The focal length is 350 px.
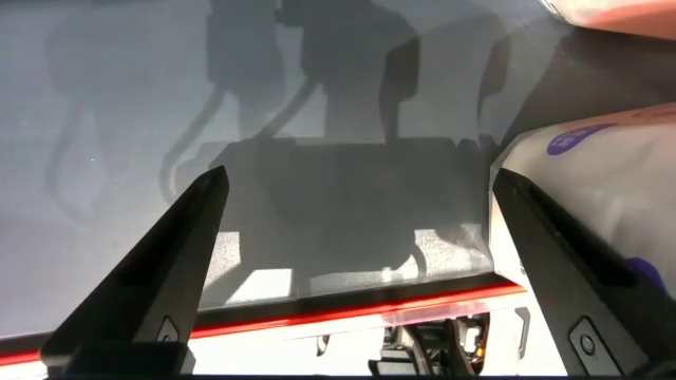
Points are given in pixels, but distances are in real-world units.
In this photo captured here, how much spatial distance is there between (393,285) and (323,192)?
53 mm

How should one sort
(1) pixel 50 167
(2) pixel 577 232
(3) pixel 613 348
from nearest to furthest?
1. (3) pixel 613 348
2. (2) pixel 577 232
3. (1) pixel 50 167

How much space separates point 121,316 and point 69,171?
0.101m

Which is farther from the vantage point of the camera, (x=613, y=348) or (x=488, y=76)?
(x=488, y=76)

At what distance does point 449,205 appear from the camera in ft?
0.512

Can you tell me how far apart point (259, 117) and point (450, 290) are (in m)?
0.114

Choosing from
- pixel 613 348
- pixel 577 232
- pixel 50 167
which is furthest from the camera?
pixel 50 167

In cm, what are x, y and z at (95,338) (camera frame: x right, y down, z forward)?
(-4.7, 2.7, 6.8)

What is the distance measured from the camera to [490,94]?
0.494 feet

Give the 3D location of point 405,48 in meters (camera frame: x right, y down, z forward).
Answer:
(0.028, -0.062, 0.146)

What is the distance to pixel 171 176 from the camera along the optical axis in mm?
145

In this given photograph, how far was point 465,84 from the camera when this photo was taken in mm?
150

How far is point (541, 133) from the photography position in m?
0.136

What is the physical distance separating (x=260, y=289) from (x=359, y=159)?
0.071 m

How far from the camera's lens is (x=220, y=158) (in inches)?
5.73

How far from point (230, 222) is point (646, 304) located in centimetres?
13.5

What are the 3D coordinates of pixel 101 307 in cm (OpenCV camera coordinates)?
(-5.0, 2.3, 7.4)

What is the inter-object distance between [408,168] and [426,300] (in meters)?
0.060

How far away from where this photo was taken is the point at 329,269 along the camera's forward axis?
0.510 feet

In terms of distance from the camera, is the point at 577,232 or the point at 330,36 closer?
the point at 577,232

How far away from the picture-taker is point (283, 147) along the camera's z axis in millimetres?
147

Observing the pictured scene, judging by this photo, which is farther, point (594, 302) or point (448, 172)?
point (448, 172)

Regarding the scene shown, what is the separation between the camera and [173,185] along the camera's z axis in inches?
5.72
